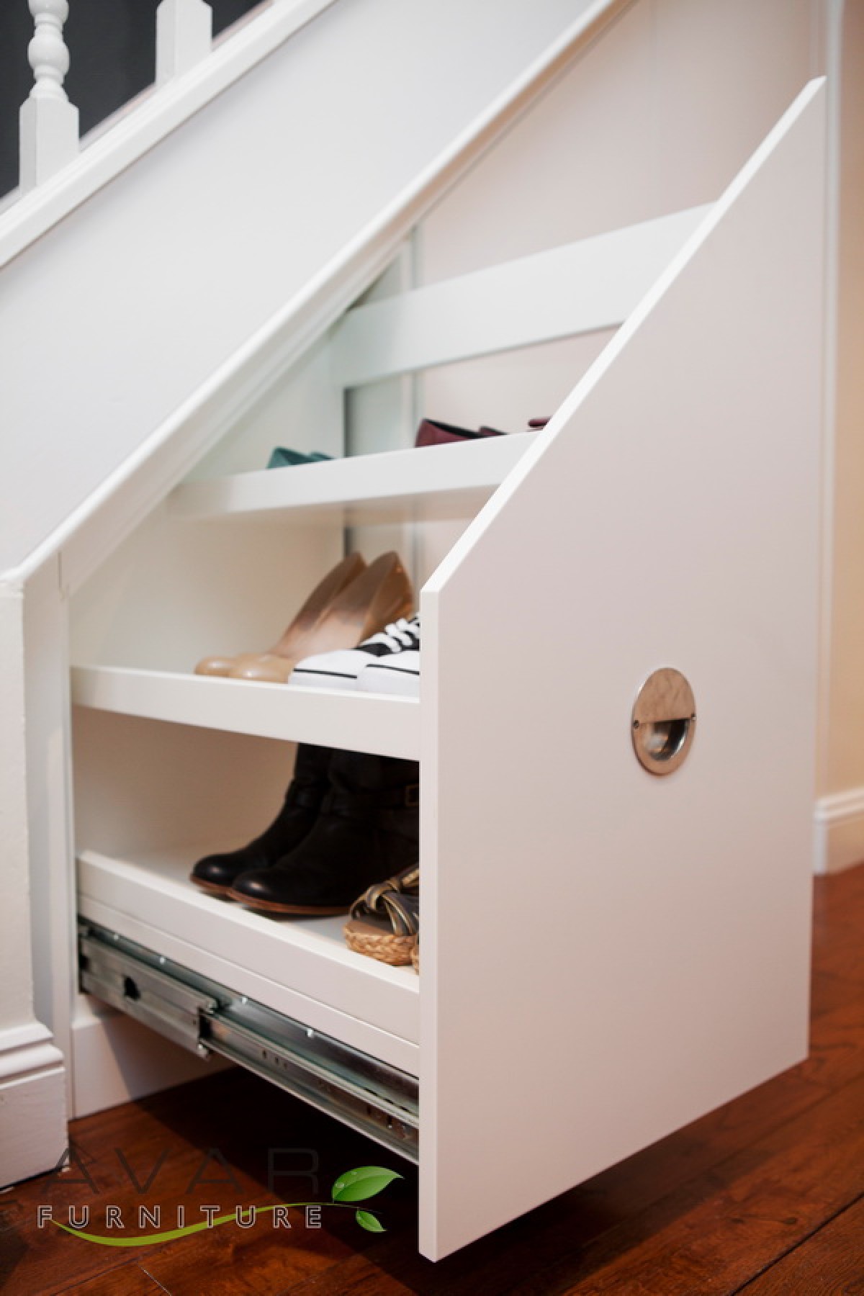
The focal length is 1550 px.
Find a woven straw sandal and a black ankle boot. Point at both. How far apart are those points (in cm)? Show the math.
Woven straw sandal: at (387, 919), depth ≈ 168.4 cm
Black ankle boot: at (345, 840), depth ≈ 184.8 cm
Offset in the image plane ≈ 8.5 cm
Depth offset = 184.8 - 168.4 = 16.4 cm
Straight-line distance = sqrt(offset in the image plane^2 + depth offset^2) = sqrt(8.5^2 + 16.4^2) = 18.5 cm
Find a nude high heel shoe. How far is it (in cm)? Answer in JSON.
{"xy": [342, 620], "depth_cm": 204.7}
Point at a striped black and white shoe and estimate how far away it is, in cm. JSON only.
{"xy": [358, 657], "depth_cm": 172.2}
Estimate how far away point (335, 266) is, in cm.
192.1
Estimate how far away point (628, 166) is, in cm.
259.1
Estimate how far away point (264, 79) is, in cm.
184.3
